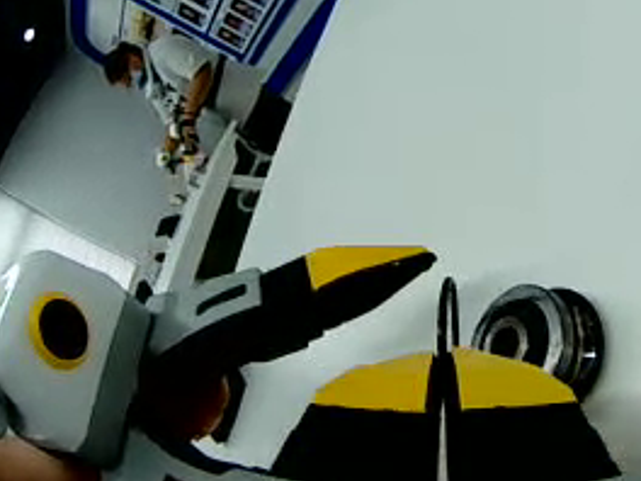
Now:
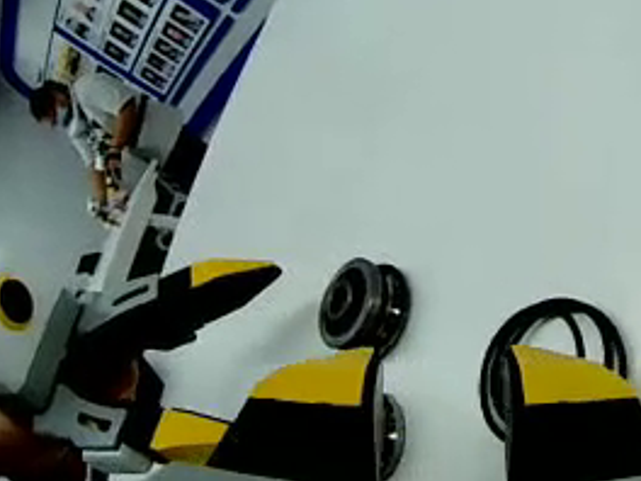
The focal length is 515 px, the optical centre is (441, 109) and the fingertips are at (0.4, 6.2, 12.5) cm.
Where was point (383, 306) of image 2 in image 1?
[575, 353]
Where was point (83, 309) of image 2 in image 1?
[155, 321]
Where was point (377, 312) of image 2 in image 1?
[569, 361]
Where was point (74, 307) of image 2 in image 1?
[142, 317]
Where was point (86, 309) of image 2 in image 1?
[158, 320]
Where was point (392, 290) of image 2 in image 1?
[582, 331]
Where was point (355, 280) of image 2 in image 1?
[530, 320]
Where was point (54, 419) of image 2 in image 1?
[129, 480]
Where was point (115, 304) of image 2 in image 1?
[199, 313]
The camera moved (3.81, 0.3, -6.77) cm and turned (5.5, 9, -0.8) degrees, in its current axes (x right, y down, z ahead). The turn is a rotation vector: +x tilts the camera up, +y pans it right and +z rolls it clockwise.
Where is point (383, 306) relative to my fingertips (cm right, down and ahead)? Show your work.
In image 1: (575, 353)
Lens distortion: too large to triangulate
Estimated depth: about 19.1 cm
Right of the camera: about -2.3 cm
Down from the camera: about 7.7 cm
From the fingertips = (right, down, depth) - fingertips = (-2.3, 7.7, 19.1) - (0.4, 6.2, 12.5) = (-2.7, 1.5, 6.6) cm
Between the fingers? no
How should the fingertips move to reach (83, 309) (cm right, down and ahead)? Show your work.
In image 1: (155, 321)
Lens distortion: noticeable, but triangulation still works here
Without the rotation = (155, 321) rotated by (-5.5, -9, 0.8) degrees = (16, 405)
Parallax in y = 405 - 309 = 96 px
Pixels from centre = 405 - 109 = 296 px
Depth = (focal length * move down - pixels from centre * move ahead) / parallax = (515 * 0.3 - 296 * (-6.77)) / 96 = (154.5 - (-2003.92)) / 96 = 2158.42 / 96 = 22.5 cm
Right of the camera: about -20.4 cm
Down from the camera: about 11.4 cm
From the fingertips = (right, down, depth) - fingertips = (-20.4, 11.4, 22.5) - (0.4, 6.2, 12.5) = (-20.8, 5.2, 10.0) cm
Between the fingers? no
